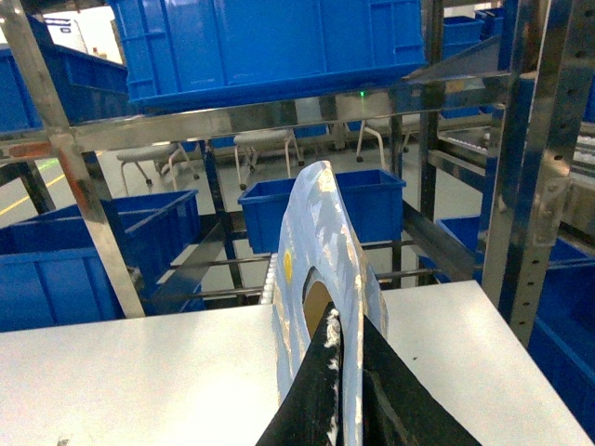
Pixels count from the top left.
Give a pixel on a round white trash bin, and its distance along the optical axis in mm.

no round white trash bin in this image

Point to the table.

column 140, row 373

